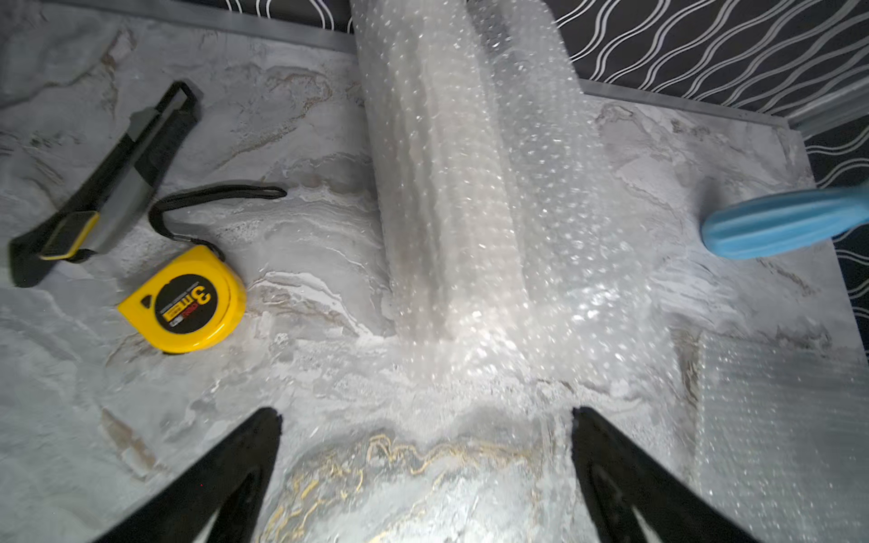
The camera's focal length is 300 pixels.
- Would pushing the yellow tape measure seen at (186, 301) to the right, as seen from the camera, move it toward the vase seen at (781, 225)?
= yes
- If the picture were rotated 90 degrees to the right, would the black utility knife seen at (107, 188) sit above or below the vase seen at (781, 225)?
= above
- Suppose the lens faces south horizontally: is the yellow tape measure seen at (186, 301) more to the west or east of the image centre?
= east
